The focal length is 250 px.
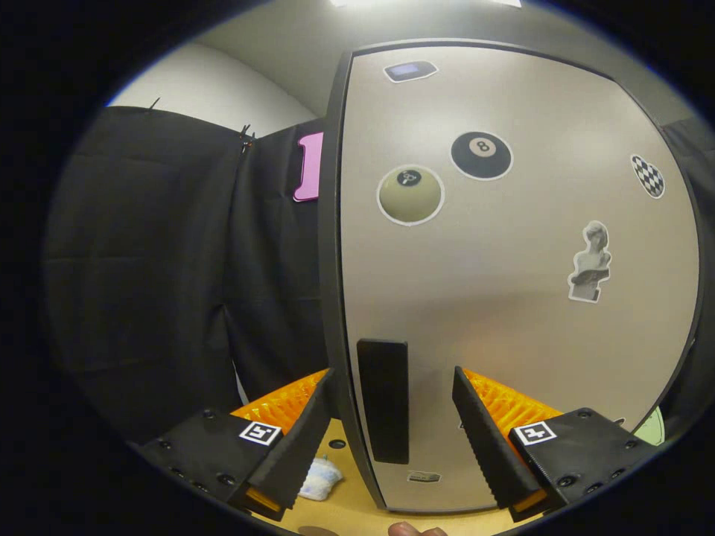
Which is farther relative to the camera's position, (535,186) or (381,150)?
(381,150)

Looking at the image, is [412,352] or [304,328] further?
[304,328]

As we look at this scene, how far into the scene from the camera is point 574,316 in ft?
0.37

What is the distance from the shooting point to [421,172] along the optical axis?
0.15 m

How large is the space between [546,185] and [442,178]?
0.08m

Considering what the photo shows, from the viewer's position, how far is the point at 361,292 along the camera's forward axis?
0.17 m

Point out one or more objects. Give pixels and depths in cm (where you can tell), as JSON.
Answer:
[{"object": "white bottle", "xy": [319, 478]}, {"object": "tall beige cabinet door", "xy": [514, 298], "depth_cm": 13.0}]

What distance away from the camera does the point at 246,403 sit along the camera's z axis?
2.632 ft

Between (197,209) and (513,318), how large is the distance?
1.15m

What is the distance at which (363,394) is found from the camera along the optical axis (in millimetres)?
163

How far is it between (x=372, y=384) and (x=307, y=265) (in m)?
0.66

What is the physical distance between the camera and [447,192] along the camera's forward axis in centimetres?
14.4

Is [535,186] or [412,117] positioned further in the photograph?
[412,117]

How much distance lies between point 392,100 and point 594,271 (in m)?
0.23

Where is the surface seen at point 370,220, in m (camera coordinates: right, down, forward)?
(0.009, -0.037, 0.163)

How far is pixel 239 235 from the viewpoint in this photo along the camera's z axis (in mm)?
831

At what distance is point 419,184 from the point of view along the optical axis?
0.15 m

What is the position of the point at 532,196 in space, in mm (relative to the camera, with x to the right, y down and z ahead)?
(115, -57, 122)
